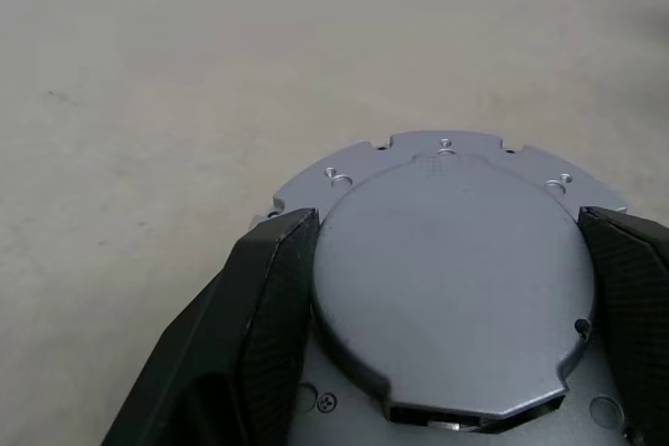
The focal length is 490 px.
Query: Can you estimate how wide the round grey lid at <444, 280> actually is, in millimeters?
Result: 48 millimeters
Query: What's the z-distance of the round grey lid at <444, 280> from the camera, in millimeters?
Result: 84 millimeters
